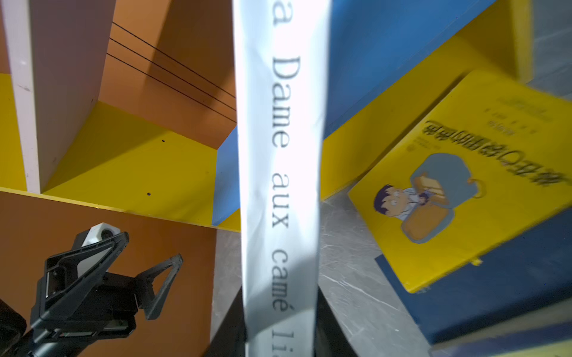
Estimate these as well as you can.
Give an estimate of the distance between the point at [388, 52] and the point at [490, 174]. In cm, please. 15.2 centimetres
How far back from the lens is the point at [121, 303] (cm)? 26.5 centimetres
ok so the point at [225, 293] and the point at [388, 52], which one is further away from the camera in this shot the point at [225, 293]
